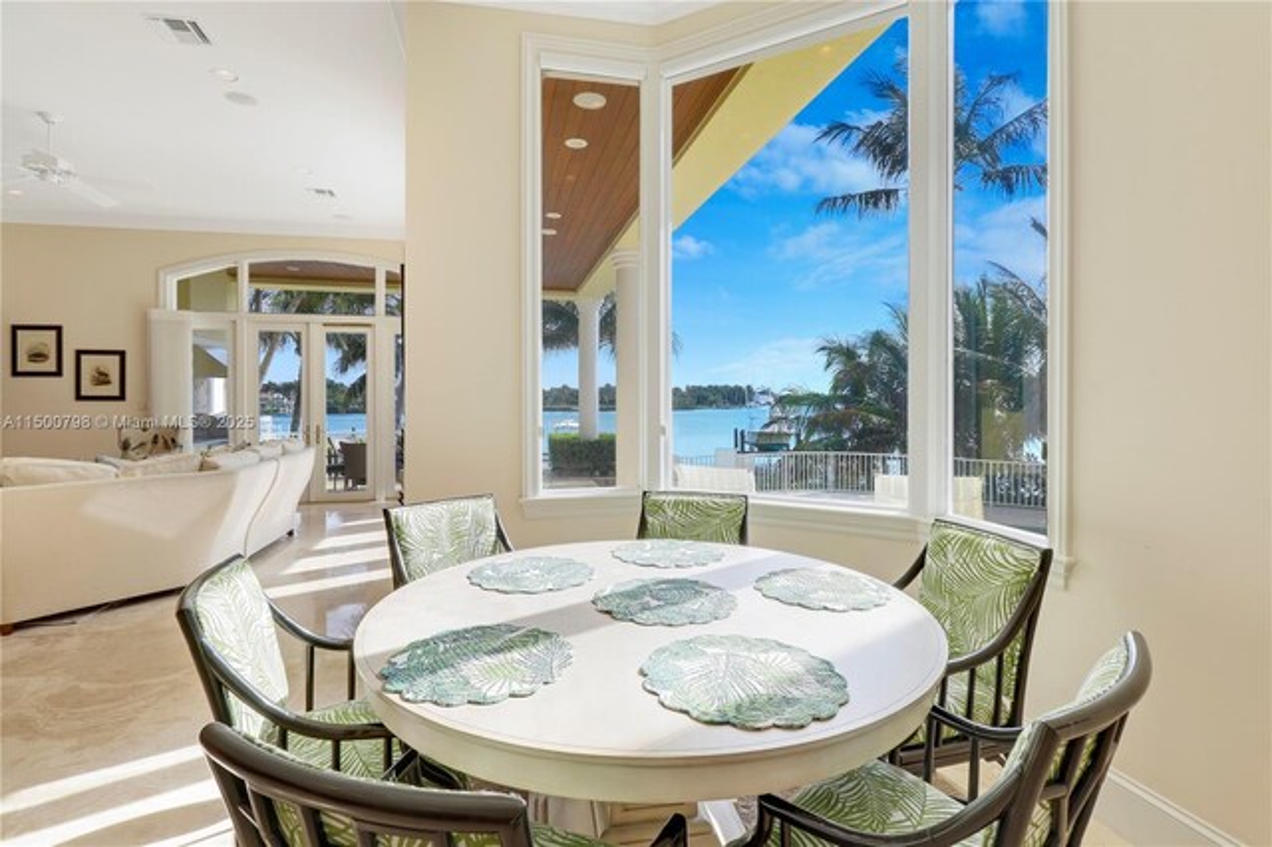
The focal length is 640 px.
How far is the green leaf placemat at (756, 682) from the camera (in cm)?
110.6
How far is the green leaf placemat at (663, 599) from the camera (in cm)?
156.2
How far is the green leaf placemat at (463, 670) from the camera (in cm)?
117.9
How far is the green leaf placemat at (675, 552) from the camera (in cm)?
205.5
